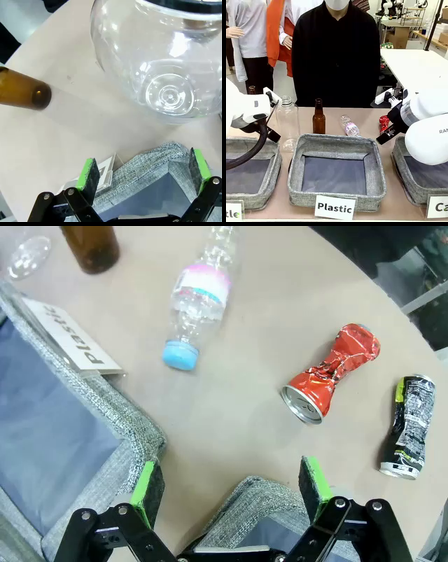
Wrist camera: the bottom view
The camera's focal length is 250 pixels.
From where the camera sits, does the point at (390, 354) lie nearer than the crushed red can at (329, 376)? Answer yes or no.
No.
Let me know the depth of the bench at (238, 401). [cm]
~27 cm.
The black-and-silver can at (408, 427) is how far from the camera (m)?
~0.25 m.
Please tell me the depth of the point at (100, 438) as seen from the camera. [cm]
~23 cm.
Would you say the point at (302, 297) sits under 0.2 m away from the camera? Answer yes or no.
No.
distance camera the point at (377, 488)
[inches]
~11 in.
